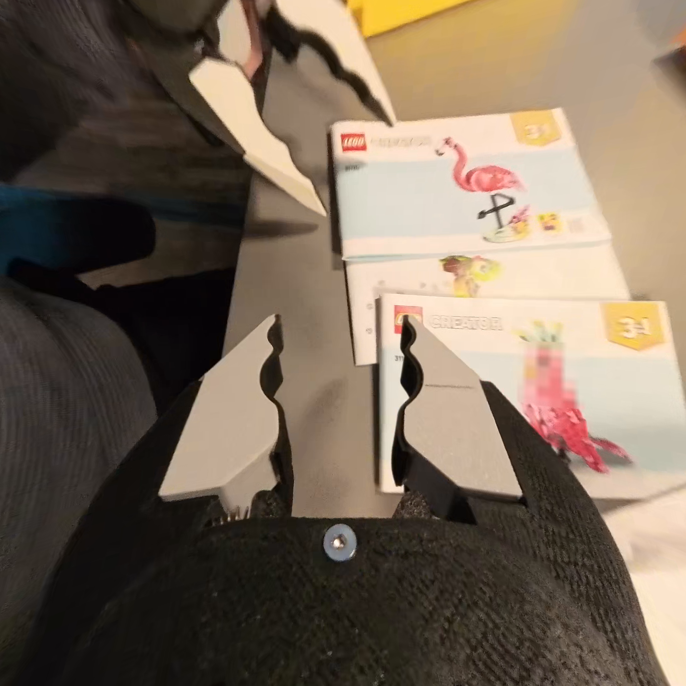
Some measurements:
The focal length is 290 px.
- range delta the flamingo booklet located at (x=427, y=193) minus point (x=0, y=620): 86 mm.
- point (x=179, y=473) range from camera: 65 mm.
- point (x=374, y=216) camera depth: 221 mm.
